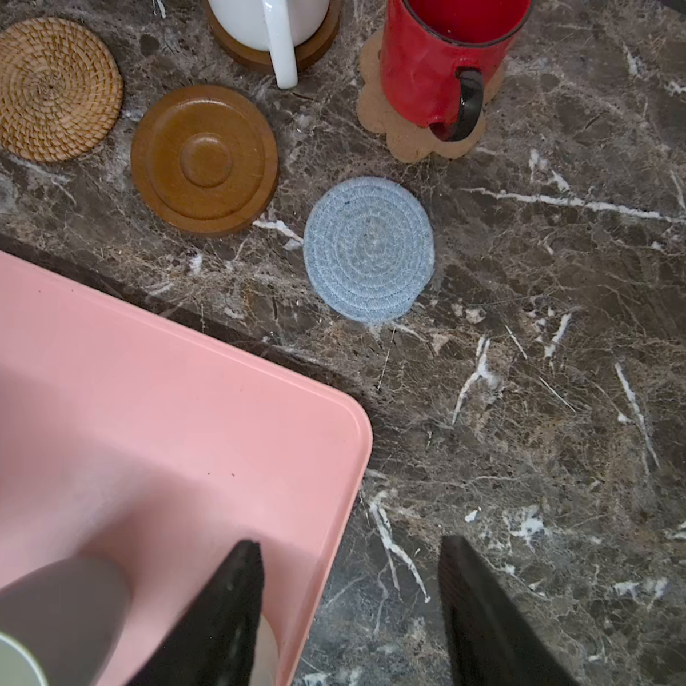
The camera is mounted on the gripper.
Q1. What's the depth to the grey-white woven round coaster seen at (369,246)?
(A) 0.749 m
(B) 0.475 m
(C) 1.181 m
(D) 0.301 m
A1. D

Q2. Does the direction the gripper faces take it within 0.0091 m of the grey-white woven round coaster seen at (369,246)?
(A) No
(B) Yes
A2. A

Q3. What vertical correction in the tool frame aligns the tool tip with the cork-like paw coaster seen at (410,141)?
(A) down by 0.083 m
(B) up by 0.083 m
A3. B

Q4. find the forward offset of the cork-like paw coaster seen at (410,141) from the fingertips along the approach axis
(A) 0.145 m
(B) 0.283 m
A4. B

Q5. What distance along the pointing axis separates the jaws from the red mug?
(A) 0.145 m
(B) 0.101 m
(C) 0.210 m
A5. C

Q6. How far left or right of the fingertips is the red mug?
(A) right by 0.057 m
(B) left by 0.057 m
A6. A

Q7. Gripper needs to go left or right to reach the tan rattan round coaster seen at (48,82)?
(A) right
(B) left
A7. B

Q8. need the TCP aimed at the red mug, camera frame up or down?
(A) up
(B) down
A8. A

